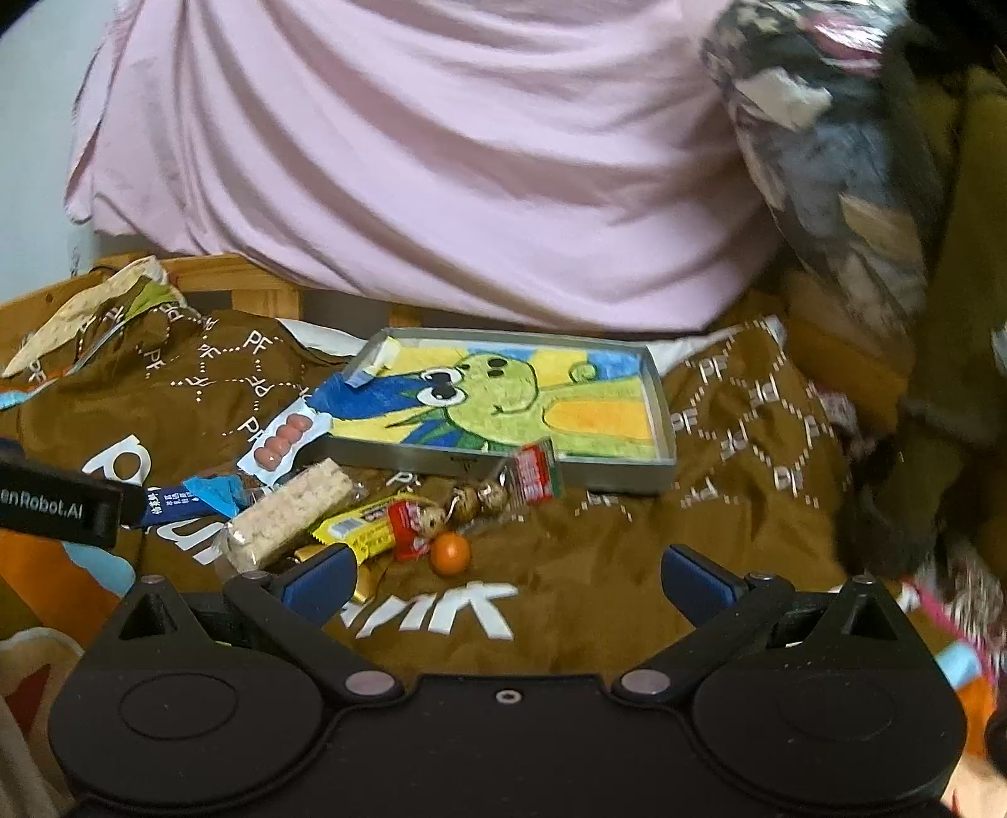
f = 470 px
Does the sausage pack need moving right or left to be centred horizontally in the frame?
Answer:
right
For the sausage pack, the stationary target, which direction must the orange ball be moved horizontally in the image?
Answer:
left
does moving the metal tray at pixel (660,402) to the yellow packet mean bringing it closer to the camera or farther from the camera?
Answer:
closer
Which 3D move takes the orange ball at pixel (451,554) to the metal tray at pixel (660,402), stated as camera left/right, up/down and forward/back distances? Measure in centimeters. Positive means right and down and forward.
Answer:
[20.2, -12.1, 15.0]
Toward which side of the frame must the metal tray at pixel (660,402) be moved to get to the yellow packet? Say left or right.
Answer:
left
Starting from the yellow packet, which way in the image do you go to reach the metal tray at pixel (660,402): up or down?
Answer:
up
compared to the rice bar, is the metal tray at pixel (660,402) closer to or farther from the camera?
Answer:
farther
